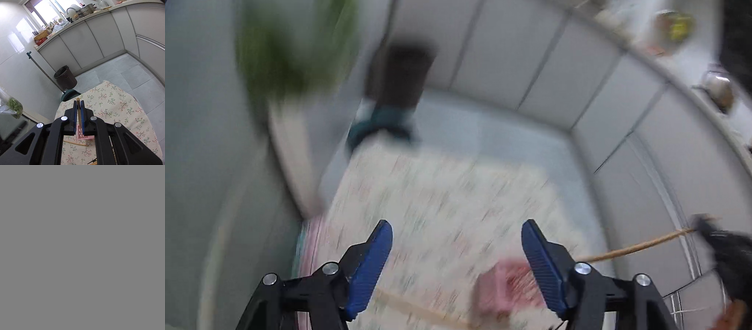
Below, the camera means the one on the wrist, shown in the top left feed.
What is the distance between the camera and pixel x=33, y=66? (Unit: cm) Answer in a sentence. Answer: The distance from the camera to pixel x=33, y=66 is 80.6 cm.
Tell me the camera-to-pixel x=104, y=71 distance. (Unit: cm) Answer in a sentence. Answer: Pixel x=104, y=71 lies at roughly 110.7 cm from the camera.
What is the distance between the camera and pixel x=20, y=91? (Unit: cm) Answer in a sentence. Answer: The range from the camera to pixel x=20, y=91 is 52.7 cm.
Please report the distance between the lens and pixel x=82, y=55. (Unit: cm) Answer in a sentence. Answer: The distance between the lens and pixel x=82, y=55 is 112.7 cm.
